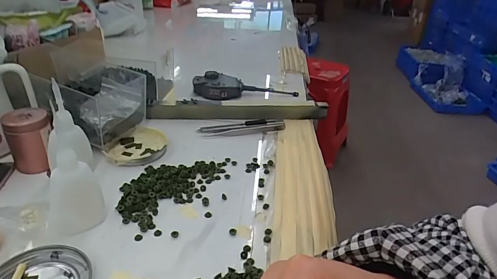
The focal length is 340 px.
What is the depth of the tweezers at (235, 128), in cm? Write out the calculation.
Edges: (196, 131), (284, 123)
True size across the line of sight ≈ 13.1 cm
Apparent size = √((284 − 196)² + (131 − 123)²) = 88 px
Distance from the camera = focal length × true size ÷ apparent size = 340 × 13.1 ÷ 88 = 50.6 cm
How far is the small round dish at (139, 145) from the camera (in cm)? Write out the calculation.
Edges: (117, 165), (162, 131)
True size across the line of sight ≈ 7.3 cm
Apparent size = √((162 − 117)² + (165 − 131)²) = 56 px
Distance from the camera = focal length × true size ÷ apparent size = 340 × 7.3 ÷ 56 = 44.3 cm
